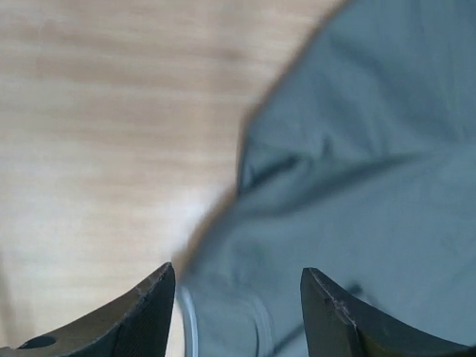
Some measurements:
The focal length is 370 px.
The t-shirt at column 399, row 185 lies to the gripper's right.
